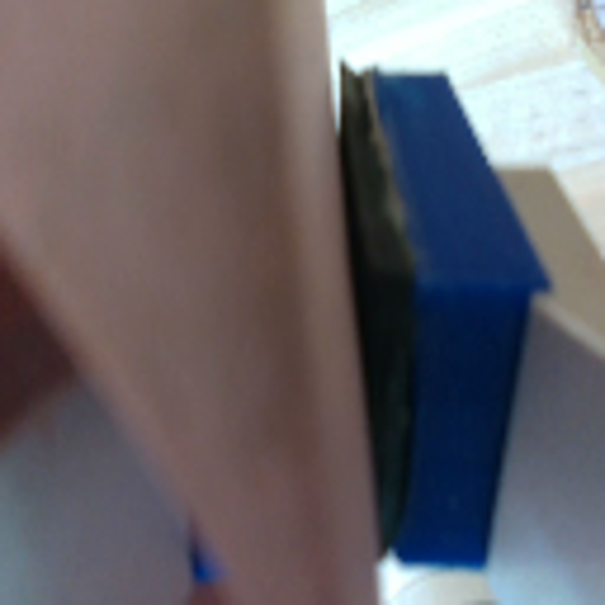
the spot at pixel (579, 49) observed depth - 228 millimetres
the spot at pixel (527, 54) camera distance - 229 millimetres
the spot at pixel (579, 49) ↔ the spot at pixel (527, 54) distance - 20 millimetres
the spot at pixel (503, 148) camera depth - 245 millimetres
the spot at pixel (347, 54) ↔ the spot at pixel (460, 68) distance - 45 millimetres
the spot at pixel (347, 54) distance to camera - 227 millimetres
